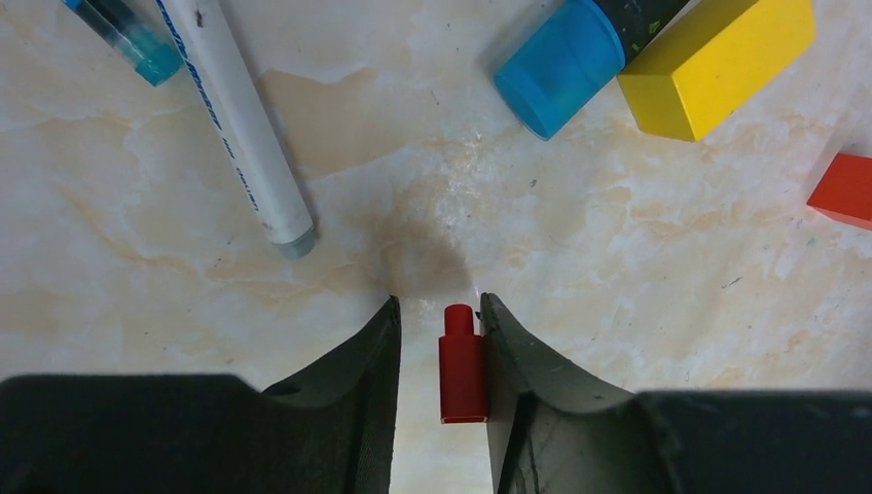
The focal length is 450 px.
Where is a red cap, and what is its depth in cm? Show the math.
Pixel: (463, 376)
Opposite edges: (460, 303), (464, 422)
Size in the image = √((464 − 460)² + (422 − 303)²) = 119 px
Actual size ≈ 3.4 cm
Depth = focal length × actual size ÷ size in the image = 450 × 3.4 ÷ 119 = 12.9 cm
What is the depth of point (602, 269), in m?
0.17
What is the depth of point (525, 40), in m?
0.13
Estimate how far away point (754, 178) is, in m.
0.18
